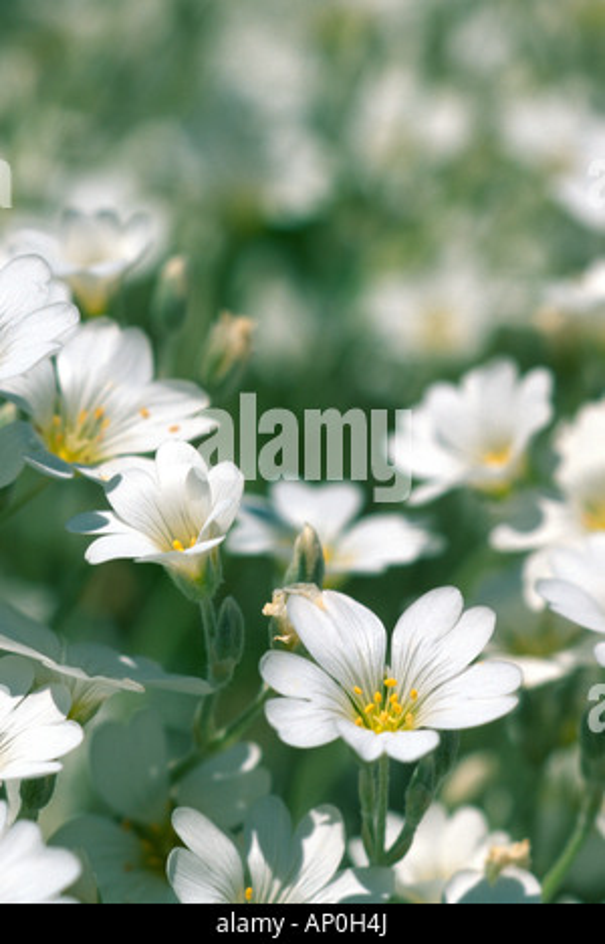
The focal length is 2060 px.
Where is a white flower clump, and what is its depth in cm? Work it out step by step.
Position in the image: (386, 678)
Opposite edges: (265, 680), (517, 668)
Apparent span = √((517 − 265)² + (680 − 668)²) = 252 px
Real span ≈ 1.8 cm
Distance = focal length × real span / apparent span = 2060 × 1.8 / 252 = 14.7 cm
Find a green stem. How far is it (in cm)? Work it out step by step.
Position in the image: (212, 698)
Opposite edges: (204, 747), (208, 598)
Apparent span = √((208 − 204)² + (747 − 598)²) = 149 px
Real span ≈ 1.2 cm
Distance = focal length × real span / apparent span = 2060 × 1.2 / 149 = 16.6 cm
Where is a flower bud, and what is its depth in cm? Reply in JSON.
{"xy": [170, 297], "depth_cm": 19.0}
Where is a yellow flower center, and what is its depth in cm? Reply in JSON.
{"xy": [77, 436], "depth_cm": 16.8}
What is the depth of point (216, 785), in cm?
15.8
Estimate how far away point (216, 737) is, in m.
0.160
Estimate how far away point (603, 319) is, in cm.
20.7
